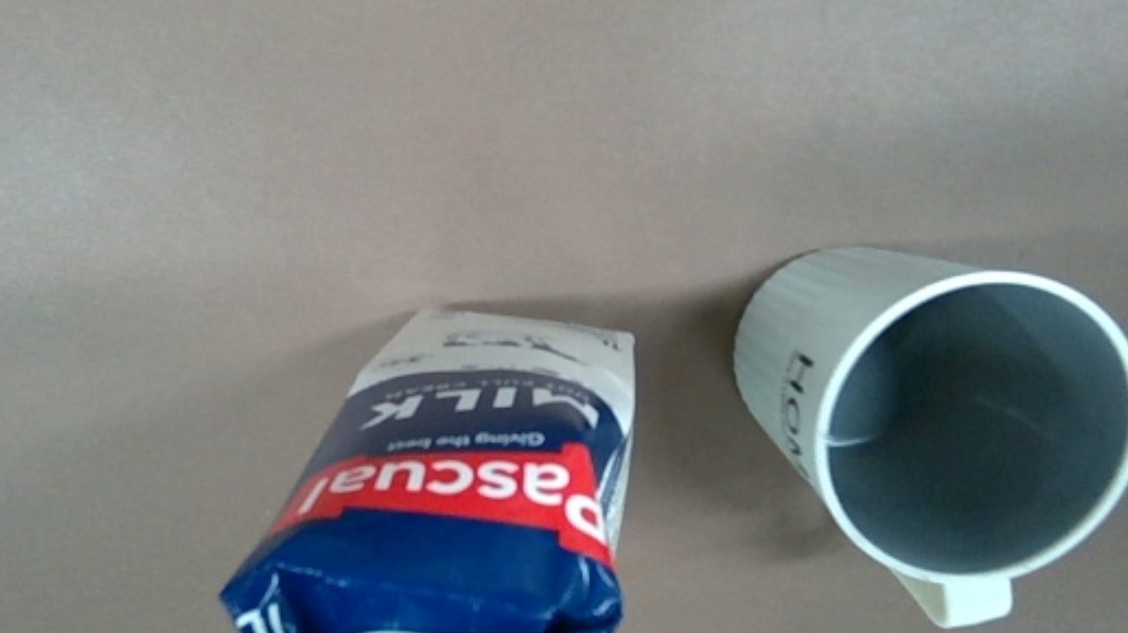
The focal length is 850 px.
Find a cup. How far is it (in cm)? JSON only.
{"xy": [964, 428], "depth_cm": 27.4}
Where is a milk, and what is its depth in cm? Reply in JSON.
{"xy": [461, 500], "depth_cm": 13.0}
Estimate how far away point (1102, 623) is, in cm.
32.3
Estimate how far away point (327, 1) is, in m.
0.288
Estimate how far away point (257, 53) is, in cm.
29.2
